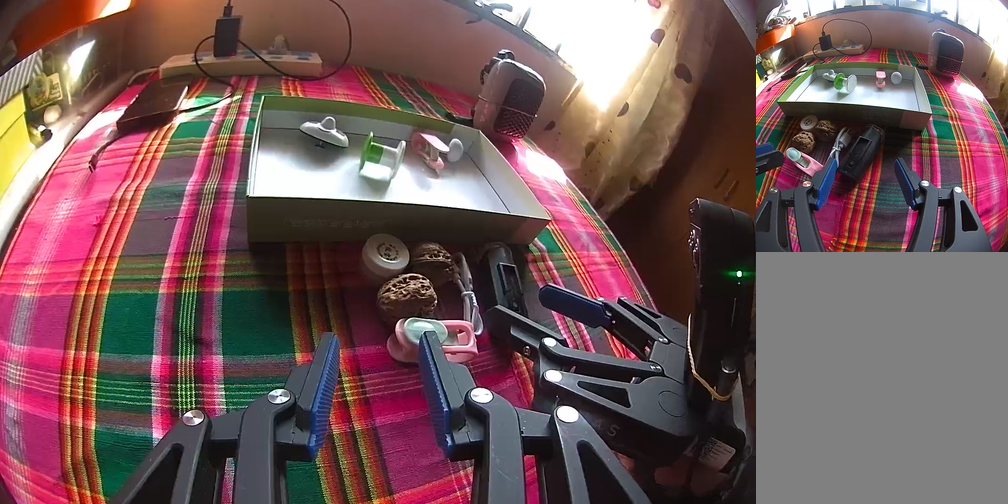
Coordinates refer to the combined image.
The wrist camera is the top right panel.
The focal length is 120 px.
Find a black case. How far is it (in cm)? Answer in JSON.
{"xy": [860, 153], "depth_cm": 11.7}
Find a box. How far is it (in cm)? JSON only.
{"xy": [854, 114], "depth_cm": 15.4}
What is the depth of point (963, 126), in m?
0.157
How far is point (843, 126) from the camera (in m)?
0.166
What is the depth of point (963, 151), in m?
0.129
